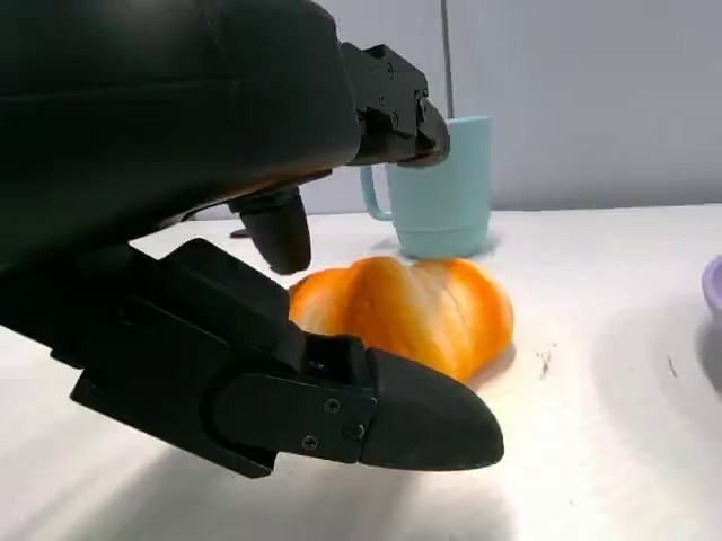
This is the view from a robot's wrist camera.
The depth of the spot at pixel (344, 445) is 8 cm.
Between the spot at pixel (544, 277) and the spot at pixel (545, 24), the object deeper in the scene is the spot at pixel (545, 24).
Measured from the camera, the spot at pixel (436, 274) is 16 cm away.
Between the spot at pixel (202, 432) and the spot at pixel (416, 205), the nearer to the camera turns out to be the spot at pixel (202, 432).
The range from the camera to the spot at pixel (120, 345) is 7 cm.
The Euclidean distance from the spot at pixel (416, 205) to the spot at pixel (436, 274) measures 15 cm.
